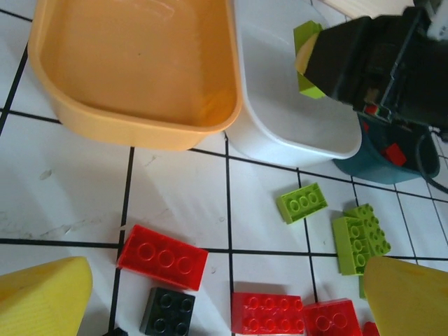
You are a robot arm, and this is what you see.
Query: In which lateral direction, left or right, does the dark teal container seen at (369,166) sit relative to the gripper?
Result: right
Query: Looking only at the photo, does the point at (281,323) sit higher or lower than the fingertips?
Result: lower
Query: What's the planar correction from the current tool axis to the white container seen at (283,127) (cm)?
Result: right by 7.6 centimeters, down by 3.9 centimeters
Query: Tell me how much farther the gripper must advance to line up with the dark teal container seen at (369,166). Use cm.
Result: 24.2 centimeters
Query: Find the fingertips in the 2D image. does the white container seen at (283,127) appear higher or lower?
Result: higher
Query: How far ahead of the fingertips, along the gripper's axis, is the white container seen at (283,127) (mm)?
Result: 277 millimeters
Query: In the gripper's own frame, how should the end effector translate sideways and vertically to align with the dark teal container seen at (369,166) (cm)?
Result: right by 18.0 centimeters, down by 7.7 centimeters
